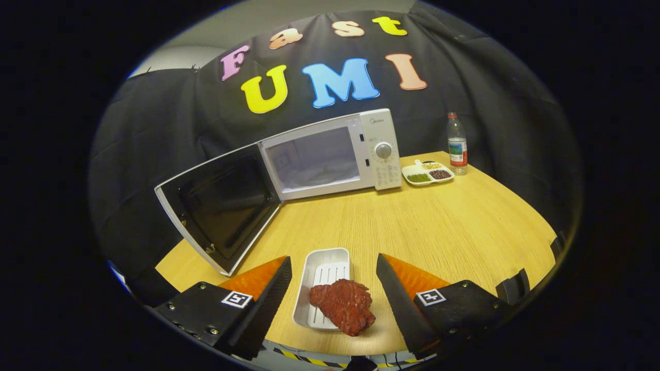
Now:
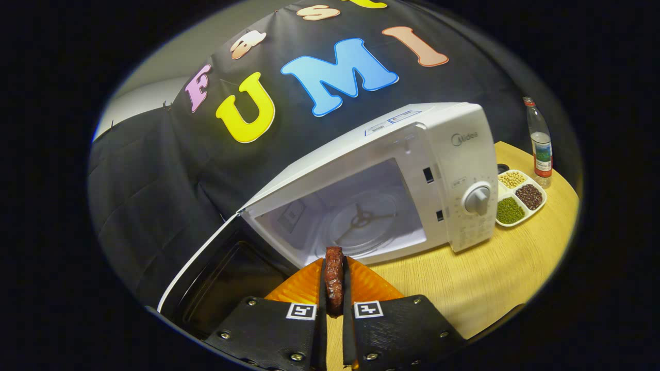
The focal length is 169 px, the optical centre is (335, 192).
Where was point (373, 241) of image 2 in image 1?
[329, 179]
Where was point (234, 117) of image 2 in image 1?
[254, 93]
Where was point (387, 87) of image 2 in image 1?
[368, 99]
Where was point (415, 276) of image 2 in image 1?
[352, 203]
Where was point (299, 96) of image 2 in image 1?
[307, 91]
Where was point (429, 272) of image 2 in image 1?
[359, 198]
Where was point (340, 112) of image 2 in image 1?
[331, 108]
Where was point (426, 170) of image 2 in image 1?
[361, 135]
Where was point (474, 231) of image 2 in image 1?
[386, 174]
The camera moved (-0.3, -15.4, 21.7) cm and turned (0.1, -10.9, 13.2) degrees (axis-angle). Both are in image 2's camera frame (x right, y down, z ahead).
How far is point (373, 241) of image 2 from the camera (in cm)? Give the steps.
Same point in image 1: (329, 179)
Lens distortion: too large to triangulate
Depth ≈ 30.1 cm
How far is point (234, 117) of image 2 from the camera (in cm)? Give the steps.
Same point in image 1: (254, 93)
Lens distortion: too large to triangulate
Depth ≈ 56.7 cm
